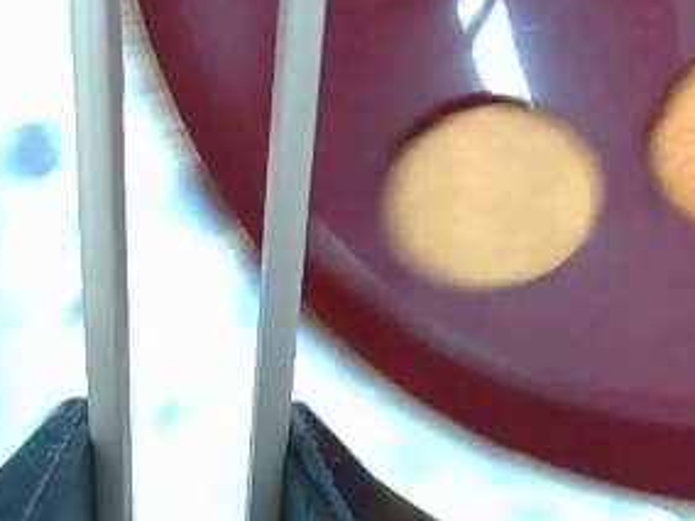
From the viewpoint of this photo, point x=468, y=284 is 8.8 inches away.
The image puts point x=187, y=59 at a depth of 7.9 inches.
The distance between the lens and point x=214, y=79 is 8.1 inches.
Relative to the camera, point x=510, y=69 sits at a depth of 8.3 inches.
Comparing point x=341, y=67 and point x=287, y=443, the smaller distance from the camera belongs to point x=287, y=443.
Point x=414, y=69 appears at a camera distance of 8.3 inches.
